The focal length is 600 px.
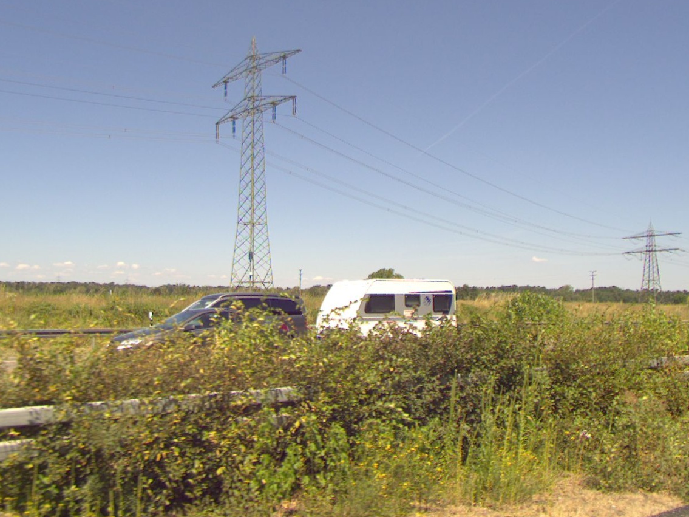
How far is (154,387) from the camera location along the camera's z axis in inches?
149

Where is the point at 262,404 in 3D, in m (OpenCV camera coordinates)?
(-0.55, 0.92, 3.89)

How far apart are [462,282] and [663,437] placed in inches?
700

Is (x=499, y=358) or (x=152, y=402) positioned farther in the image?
(x=499, y=358)

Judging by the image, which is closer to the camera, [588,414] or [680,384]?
[588,414]

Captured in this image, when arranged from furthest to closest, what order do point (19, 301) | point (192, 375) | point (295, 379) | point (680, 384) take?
point (19, 301), point (680, 384), point (295, 379), point (192, 375)

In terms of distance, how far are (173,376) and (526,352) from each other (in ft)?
10.9

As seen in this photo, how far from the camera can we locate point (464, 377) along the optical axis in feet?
18.1

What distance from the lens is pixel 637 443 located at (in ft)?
17.2

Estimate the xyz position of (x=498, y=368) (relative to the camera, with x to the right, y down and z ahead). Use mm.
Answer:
(1431, 998, 5806)

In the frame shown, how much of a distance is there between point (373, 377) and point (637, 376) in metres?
3.73

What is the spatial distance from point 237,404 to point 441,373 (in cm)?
201

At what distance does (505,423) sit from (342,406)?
1.36 m

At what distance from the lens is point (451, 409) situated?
214 inches

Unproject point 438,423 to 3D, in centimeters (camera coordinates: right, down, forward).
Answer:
(77, 132, 505)

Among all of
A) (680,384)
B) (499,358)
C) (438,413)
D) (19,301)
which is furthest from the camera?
(19,301)

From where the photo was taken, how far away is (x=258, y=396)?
169 inches

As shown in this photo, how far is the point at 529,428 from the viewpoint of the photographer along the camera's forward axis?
209 inches

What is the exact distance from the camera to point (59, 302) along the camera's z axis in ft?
78.3

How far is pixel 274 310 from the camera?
470cm

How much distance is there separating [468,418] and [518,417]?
57cm

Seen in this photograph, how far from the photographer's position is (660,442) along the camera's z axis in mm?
6013

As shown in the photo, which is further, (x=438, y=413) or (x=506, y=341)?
(x=506, y=341)
